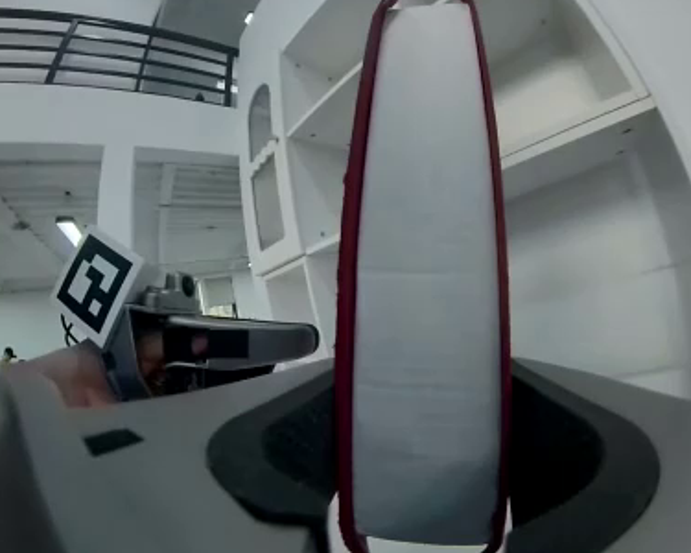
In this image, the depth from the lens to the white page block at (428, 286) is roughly 0.08 metres.
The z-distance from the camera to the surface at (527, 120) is 0.44 metres.
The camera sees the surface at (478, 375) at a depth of 0.08 metres.
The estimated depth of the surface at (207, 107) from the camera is 2.03 metres.
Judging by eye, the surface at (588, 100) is 0.33 metres from the camera.
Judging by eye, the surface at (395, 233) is 0.09 metres from the camera.
